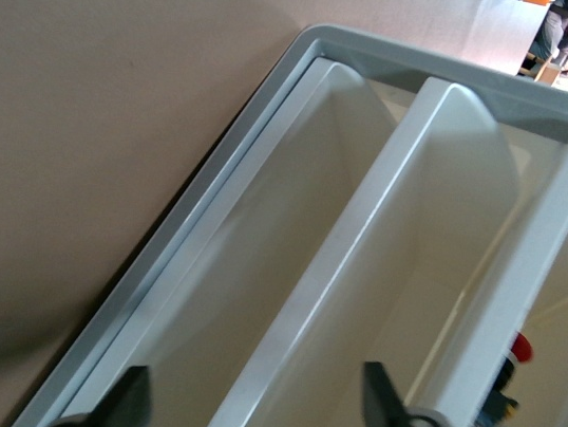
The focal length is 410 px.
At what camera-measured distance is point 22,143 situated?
0.439 feet

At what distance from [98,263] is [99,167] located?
0.048m

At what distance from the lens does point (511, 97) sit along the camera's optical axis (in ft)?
0.617

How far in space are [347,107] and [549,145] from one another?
10.3 centimetres

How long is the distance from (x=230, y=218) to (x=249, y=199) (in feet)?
0.046

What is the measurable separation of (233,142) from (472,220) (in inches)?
6.45

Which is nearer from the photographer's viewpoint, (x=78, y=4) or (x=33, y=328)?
(x=78, y=4)

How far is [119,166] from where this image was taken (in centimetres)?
17.1

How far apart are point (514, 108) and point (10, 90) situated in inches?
7.99

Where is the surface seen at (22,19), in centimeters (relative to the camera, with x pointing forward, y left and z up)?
(11.8, 7.5, 5.6)

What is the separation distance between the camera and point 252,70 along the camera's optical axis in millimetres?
215

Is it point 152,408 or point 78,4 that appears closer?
point 78,4

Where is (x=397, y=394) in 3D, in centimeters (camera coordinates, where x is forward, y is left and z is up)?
(12.5, -3.5, -5.6)

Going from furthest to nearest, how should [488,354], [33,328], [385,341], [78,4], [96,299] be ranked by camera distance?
1. [385,341]
2. [96,299]
3. [33,328]
4. [488,354]
5. [78,4]

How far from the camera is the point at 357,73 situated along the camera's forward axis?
22.3 centimetres

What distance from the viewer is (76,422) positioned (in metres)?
0.111

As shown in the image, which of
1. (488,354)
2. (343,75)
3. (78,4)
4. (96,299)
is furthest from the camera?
(343,75)

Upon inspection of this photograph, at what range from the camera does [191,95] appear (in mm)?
187

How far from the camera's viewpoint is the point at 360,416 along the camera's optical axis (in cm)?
33.1

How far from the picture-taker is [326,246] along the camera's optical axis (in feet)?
0.559

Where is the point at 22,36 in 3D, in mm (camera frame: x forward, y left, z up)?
(120, 77, 52)

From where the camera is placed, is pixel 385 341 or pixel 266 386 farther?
pixel 385 341
